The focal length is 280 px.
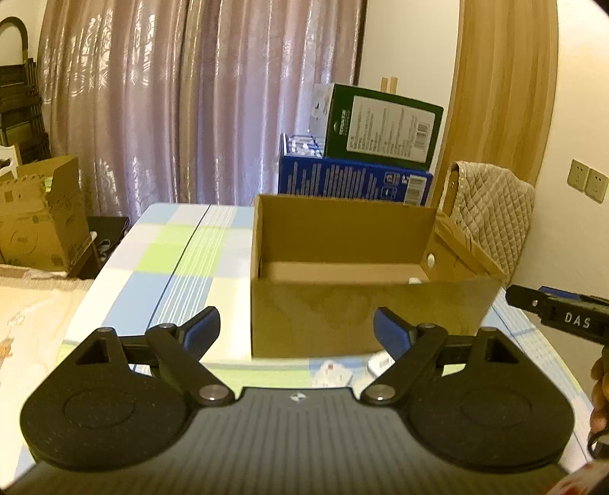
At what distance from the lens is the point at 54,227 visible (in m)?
0.744

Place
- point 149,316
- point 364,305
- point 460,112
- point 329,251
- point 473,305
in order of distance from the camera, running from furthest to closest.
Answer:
1. point 460,112
2. point 329,251
3. point 149,316
4. point 473,305
5. point 364,305

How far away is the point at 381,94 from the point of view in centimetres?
40.2

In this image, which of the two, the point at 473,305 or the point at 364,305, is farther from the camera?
the point at 473,305

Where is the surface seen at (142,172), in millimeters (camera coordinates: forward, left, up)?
(1385, 862, 385)

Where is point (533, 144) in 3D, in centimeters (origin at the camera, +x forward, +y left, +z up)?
(69.4, -82.6, 33.9)

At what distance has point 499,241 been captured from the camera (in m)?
0.776

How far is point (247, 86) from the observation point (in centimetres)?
124.8

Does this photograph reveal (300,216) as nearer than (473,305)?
No

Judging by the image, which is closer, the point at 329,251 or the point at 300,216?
the point at 300,216

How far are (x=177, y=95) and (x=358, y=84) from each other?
0.910 m

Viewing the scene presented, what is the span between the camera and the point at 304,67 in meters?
1.207

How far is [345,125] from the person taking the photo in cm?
42.8

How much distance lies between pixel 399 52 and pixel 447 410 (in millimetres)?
1137

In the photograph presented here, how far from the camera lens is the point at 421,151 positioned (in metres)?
0.456

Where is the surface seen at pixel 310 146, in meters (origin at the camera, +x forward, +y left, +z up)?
(0.536, -0.024, 0.188)

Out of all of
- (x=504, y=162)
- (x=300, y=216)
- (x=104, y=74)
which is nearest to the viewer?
(x=300, y=216)

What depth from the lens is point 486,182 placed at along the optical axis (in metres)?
0.689

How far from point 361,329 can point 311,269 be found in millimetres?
205

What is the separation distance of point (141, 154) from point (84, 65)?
0.671 meters

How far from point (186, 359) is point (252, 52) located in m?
1.469

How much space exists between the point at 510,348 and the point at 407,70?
1.023 meters

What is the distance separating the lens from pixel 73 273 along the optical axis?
0.870 metres
